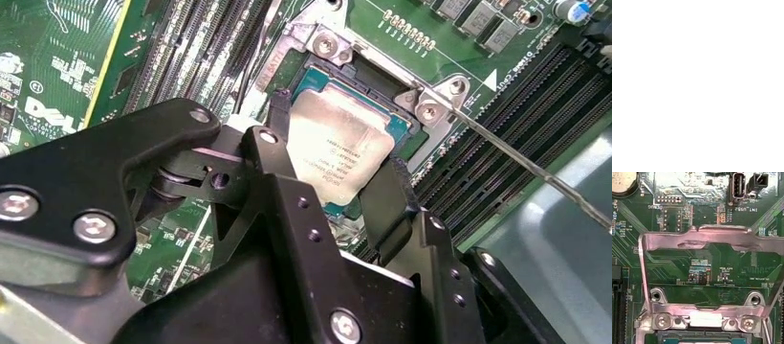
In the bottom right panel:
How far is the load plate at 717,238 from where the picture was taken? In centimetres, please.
16.1 cm.
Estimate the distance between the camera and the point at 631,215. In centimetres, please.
16.0 cm.
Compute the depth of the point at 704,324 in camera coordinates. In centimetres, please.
15.7 cm.
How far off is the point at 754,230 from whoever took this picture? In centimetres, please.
16.5 cm.
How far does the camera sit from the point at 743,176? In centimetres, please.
15.2 cm.
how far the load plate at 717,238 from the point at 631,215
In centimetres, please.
5.0 cm.
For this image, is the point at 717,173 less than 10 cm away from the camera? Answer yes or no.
No.
